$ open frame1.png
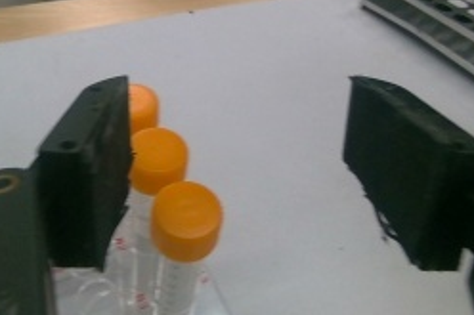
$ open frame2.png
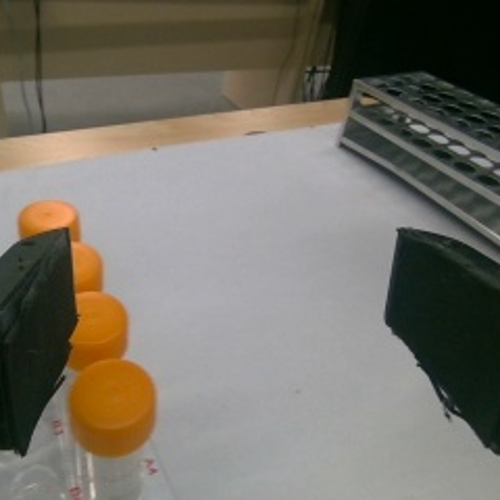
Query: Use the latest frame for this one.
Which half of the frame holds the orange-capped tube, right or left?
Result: left
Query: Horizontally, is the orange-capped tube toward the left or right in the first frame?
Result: left
